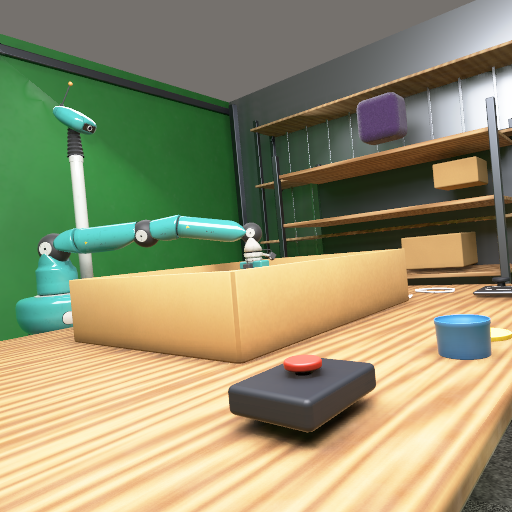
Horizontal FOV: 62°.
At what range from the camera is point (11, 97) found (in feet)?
8.363

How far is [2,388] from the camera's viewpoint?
0.803m

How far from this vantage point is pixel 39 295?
163.7 cm

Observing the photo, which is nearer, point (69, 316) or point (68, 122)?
point (69, 316)

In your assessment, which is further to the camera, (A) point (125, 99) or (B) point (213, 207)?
(B) point (213, 207)

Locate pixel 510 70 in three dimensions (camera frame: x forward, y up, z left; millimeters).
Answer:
(2535, 1094, -1502)

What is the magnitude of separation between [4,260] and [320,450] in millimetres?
2526

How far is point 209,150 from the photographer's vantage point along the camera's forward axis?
3766mm

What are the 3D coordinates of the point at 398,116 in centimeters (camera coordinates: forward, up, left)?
(248.6, 80.7, -82.5)

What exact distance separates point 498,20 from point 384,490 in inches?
119.21

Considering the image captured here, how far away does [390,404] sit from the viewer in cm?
55.1

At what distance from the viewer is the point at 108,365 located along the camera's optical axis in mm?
912

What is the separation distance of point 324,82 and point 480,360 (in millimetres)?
3042

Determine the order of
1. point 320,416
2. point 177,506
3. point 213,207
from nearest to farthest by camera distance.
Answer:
point 177,506 → point 320,416 → point 213,207

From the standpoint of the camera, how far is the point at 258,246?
155.3cm

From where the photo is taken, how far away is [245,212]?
392.3 cm

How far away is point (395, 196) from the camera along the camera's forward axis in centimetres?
282.6

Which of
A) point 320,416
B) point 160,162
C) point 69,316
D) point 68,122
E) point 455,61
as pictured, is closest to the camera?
point 320,416

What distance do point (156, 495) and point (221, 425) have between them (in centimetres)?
15.4

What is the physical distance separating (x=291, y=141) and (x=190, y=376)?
10.053 ft

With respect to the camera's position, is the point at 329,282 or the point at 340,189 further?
the point at 340,189

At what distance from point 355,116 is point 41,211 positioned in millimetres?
2260

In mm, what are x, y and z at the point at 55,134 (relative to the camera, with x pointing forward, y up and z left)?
(2735, 774, 1277)
